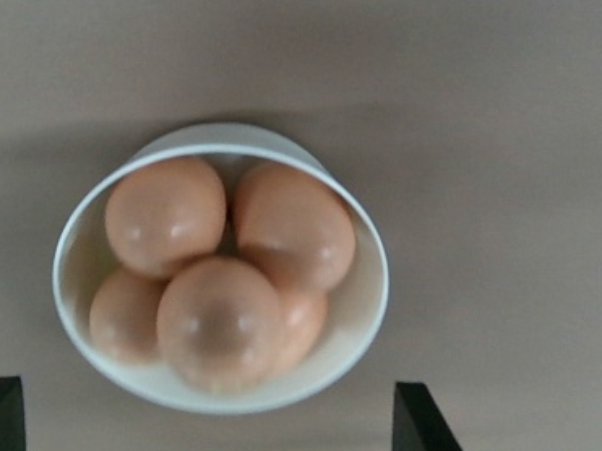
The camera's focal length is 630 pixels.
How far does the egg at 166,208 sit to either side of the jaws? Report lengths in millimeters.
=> left: 18 millimetres
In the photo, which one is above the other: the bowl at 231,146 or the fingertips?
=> the bowl at 231,146
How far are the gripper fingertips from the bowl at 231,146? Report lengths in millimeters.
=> 83 millimetres
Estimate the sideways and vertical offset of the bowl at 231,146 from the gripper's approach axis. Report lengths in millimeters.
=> right: 3 millimetres, up: 60 millimetres
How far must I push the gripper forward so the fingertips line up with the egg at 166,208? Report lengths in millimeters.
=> 51 millimetres
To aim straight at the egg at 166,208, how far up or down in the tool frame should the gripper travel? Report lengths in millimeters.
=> up: 40 millimetres
